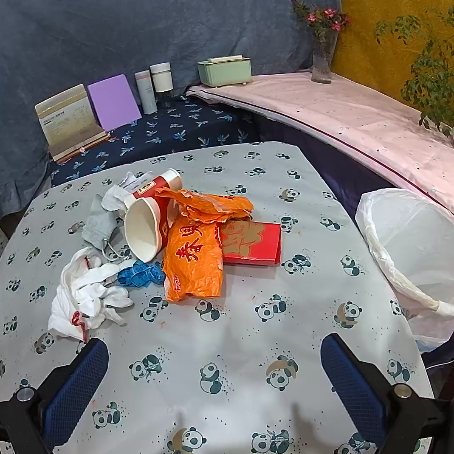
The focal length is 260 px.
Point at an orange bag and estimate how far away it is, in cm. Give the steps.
Pixel: (193, 256)
Edges: (203, 194), (214, 297)
Size in pixels = √((214 - 203)² + (297 - 194)²) = 104 px
Physical size ≈ 11.6 cm
Depth = focal length · physical size / size in pixels = 260 · 11.6 / 104 = 29.0 cm
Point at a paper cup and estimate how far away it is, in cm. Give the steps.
Pixel: (146, 227)
Edges: (124, 229), (167, 230)
Size in pixels = √((167 - 124)² + (230 - 229)²) = 43 px
Physical size ≈ 5.7 cm
Depth = focal length · physical size / size in pixels = 260 · 5.7 / 43 = 34.5 cm
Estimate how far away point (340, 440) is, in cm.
17.9
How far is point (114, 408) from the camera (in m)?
0.226
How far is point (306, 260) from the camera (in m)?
0.320
